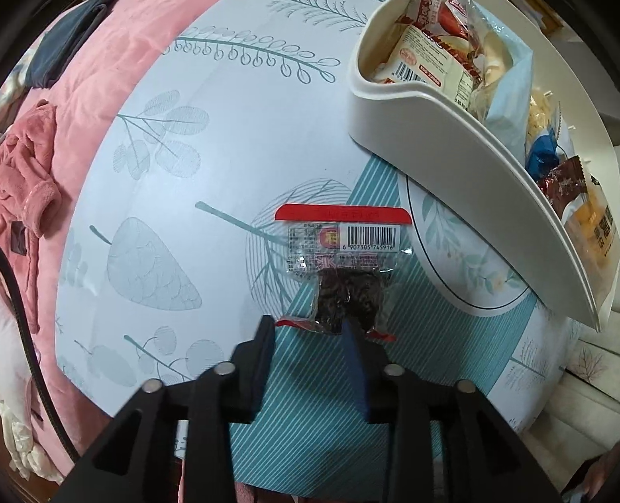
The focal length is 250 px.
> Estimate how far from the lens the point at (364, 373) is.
The depth is 0.076 m.
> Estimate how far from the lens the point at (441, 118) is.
The depth is 0.075 m.
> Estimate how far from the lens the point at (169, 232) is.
The depth is 0.144 m.
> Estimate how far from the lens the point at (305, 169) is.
The depth is 0.149 m.
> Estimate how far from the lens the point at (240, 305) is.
The depth is 0.150 m.
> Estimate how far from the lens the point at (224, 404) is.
The depth is 0.061 m.
